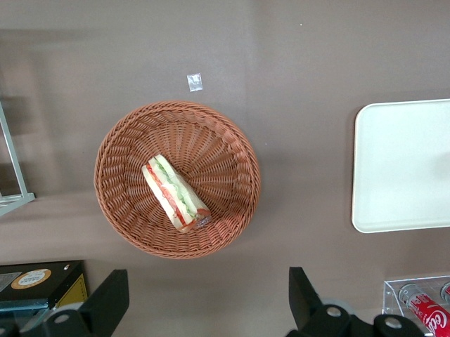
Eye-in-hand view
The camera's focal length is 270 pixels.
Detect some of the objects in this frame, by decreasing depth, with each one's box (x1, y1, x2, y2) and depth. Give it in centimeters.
clear plastic container: [382, 275, 450, 336], 60.5 cm
white tray: [352, 99, 450, 232], 54.8 cm
red soda can: [399, 284, 450, 337], 53.5 cm
brown wicker basket: [94, 101, 261, 259], 51.8 cm
light grey metal frame: [0, 102, 35, 216], 49.7 cm
black yellow box: [0, 260, 88, 317], 48.7 cm
wrapped sandwich: [142, 154, 211, 232], 43.3 cm

